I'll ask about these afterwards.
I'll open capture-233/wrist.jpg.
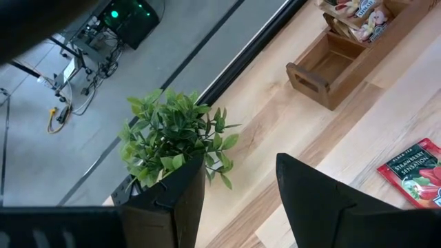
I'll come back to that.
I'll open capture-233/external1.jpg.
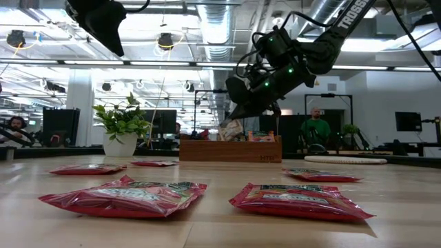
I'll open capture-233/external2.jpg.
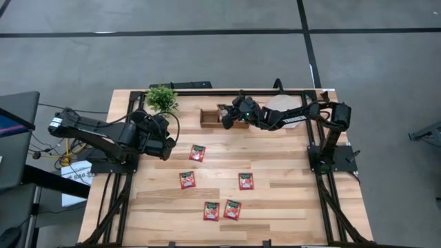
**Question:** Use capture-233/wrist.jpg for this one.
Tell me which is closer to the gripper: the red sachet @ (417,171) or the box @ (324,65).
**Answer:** The red sachet

